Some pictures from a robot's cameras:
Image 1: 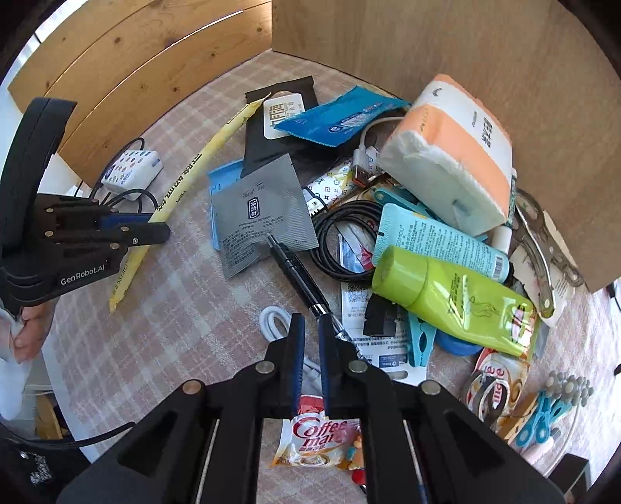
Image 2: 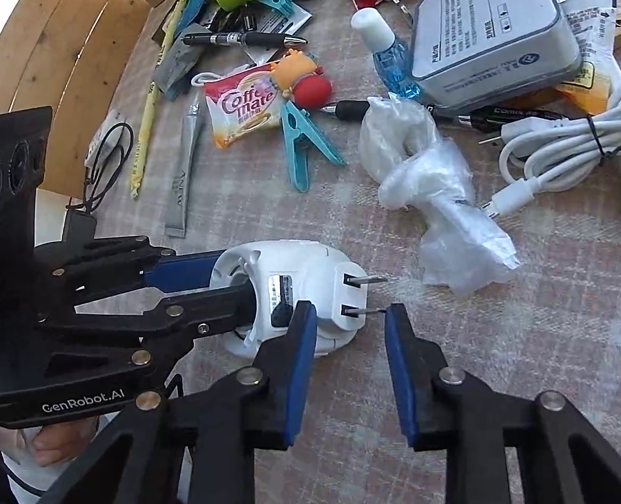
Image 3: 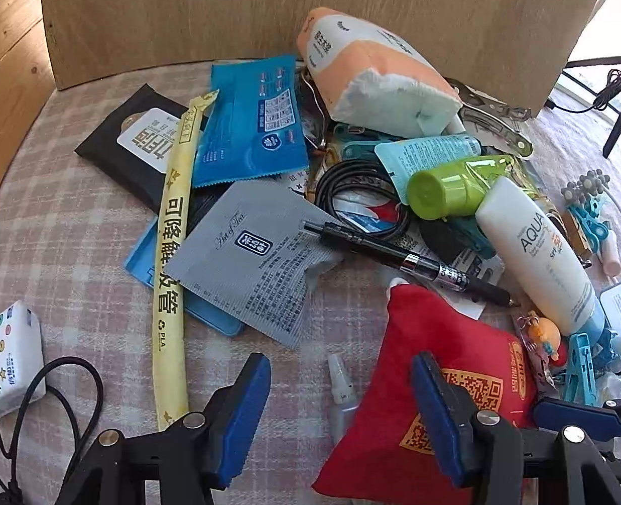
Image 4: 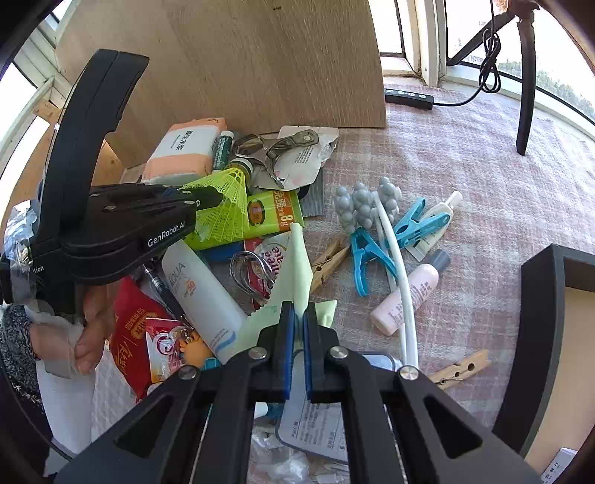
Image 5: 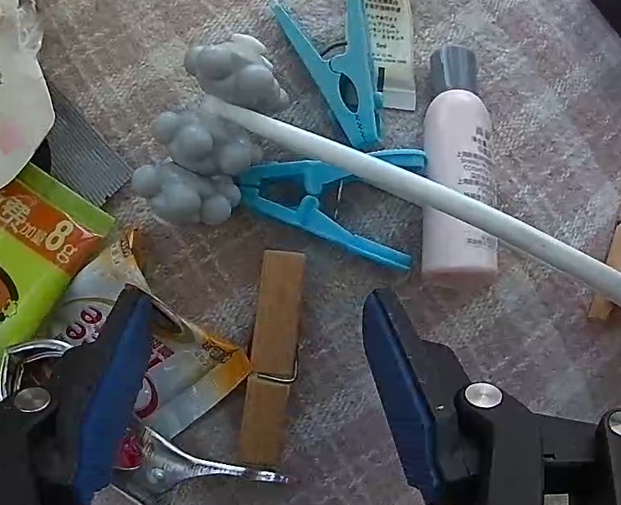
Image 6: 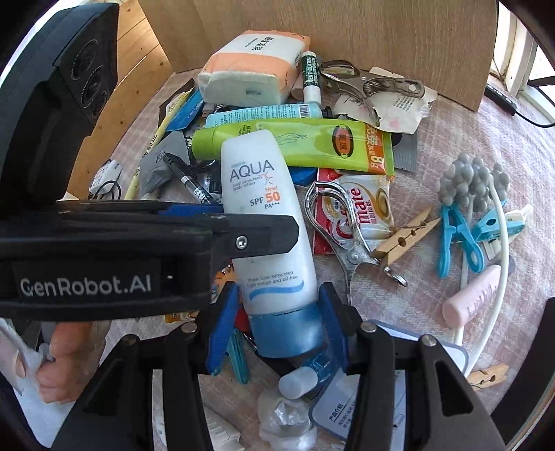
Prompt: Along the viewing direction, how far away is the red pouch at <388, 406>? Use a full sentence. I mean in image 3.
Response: The distance between the lens and the red pouch at <388, 406> is 10.9 centimeters.

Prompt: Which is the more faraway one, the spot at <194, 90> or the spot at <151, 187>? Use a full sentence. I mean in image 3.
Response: For the spot at <194, 90> versus the spot at <151, 187>, the deeper object is the spot at <194, 90>.

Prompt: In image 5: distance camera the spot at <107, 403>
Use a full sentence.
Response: Measured from the camera, the spot at <107, 403> is 8.5 centimeters away.

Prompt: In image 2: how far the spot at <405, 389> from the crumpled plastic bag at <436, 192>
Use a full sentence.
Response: As the crow flies, the spot at <405, 389> to the crumpled plastic bag at <436, 192> is 7.0 centimeters.

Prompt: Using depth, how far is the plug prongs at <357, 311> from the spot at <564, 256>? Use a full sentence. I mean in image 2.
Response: Going straight from the plug prongs at <357, 311> to the spot at <564, 256> covers 8.5 centimeters.

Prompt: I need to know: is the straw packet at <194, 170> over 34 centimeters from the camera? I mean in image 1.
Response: Nope.

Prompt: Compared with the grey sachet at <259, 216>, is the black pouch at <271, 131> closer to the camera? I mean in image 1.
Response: Nope.

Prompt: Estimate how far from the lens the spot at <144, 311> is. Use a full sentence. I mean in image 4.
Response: The depth of the spot at <144, 311> is 16.8 centimeters.

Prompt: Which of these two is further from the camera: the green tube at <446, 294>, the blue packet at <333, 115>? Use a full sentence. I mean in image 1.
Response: Ranking the green tube at <446, 294> and the blue packet at <333, 115> by depth, the farther comes out as the blue packet.

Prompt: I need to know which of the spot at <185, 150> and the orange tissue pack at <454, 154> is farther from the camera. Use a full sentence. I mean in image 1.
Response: Ranking the spot at <185, 150> and the orange tissue pack at <454, 154> by depth, the farther comes out as the spot at <185, 150>.

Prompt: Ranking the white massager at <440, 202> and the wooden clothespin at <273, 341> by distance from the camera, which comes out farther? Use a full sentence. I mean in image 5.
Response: Of the white massager at <440, 202> and the wooden clothespin at <273, 341>, the more remote from the camera is the wooden clothespin.

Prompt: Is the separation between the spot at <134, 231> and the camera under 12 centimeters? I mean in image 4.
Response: Yep.

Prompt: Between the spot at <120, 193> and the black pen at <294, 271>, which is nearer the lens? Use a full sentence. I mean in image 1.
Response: Comparing the black pen at <294, 271> with the spot at <120, 193>, the nearer to the camera is the black pen at <294, 271>.

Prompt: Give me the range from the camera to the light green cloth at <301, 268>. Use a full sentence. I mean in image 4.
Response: In camera coordinates, the light green cloth at <301, 268> has a depth of 11.4 centimeters.

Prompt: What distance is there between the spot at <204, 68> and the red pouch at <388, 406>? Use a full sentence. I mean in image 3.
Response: The direct distance between the spot at <204, 68> and the red pouch at <388, 406> works out to 28.7 centimeters.

